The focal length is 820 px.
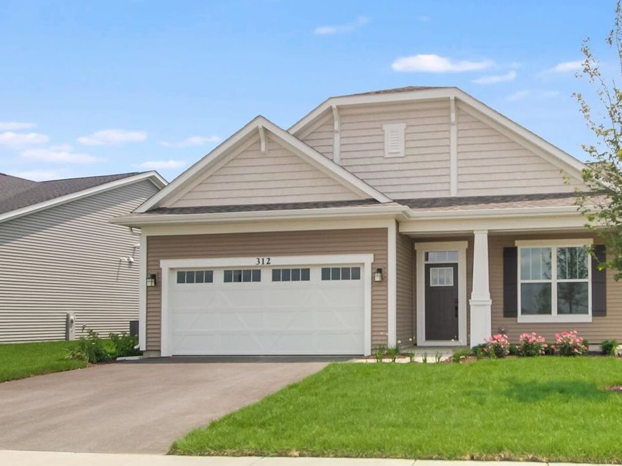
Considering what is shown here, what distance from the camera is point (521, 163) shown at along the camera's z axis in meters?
18.8

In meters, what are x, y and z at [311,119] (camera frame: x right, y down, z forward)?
(0.02, -2.81, 20.41)

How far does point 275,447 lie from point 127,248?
69.9ft

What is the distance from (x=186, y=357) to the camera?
1818 centimetres

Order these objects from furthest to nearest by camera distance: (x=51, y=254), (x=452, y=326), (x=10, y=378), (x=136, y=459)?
(x=51, y=254)
(x=452, y=326)
(x=10, y=378)
(x=136, y=459)

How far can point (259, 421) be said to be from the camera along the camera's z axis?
10.3m

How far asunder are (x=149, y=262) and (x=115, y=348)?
206cm

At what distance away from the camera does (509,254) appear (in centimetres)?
1842

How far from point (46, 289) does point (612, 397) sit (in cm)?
1964

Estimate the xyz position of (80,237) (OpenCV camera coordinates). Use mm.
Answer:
(-7511, 157, 27121)

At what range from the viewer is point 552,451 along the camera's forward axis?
325 inches

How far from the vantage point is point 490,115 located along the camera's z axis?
18.9 m

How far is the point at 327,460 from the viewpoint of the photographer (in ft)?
28.0

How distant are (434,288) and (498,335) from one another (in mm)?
3311

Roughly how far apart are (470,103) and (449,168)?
1.58m

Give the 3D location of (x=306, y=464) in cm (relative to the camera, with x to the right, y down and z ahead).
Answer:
(-5, 236, 839)

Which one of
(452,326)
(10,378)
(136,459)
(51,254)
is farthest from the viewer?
(51,254)

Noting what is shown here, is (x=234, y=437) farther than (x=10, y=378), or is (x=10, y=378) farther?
(x=10, y=378)

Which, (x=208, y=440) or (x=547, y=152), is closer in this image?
(x=208, y=440)

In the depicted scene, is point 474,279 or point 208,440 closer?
point 208,440

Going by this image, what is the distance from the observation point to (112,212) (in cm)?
2846

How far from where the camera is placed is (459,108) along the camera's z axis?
19298 millimetres

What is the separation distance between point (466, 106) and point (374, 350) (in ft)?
20.7
